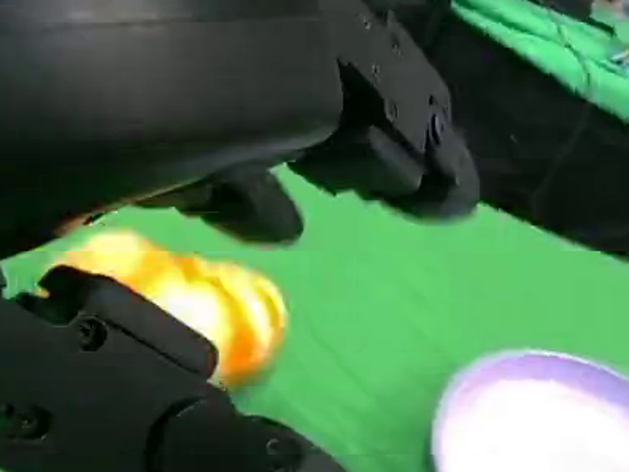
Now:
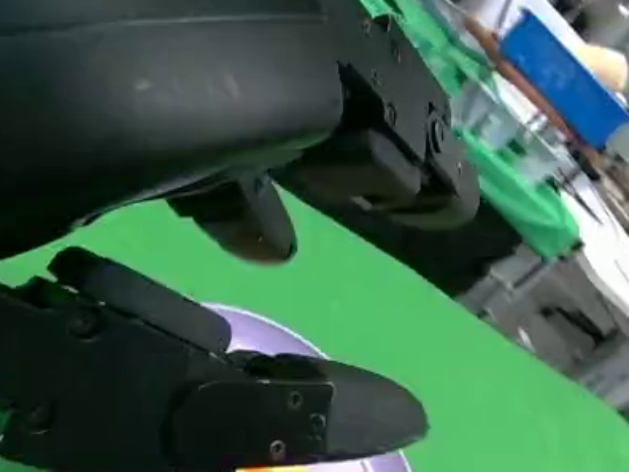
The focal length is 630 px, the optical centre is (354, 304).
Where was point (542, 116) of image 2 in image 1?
out of view
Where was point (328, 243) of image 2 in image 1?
[604, 277]
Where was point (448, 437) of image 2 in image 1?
out of view
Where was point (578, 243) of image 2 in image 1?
out of view
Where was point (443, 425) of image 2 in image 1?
out of view
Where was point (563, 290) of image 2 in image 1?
out of view
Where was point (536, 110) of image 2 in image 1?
out of view
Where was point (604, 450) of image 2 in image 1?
out of view
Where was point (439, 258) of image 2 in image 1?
out of view
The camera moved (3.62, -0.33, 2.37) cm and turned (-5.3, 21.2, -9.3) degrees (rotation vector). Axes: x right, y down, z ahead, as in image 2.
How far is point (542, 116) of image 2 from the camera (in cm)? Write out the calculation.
In image 1: out of view, so can't triangulate
Depth by eye ≈ 100.0 cm
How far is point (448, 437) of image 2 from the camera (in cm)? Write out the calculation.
In image 1: out of view, so can't triangulate
Depth by eye ≈ 47.7 cm
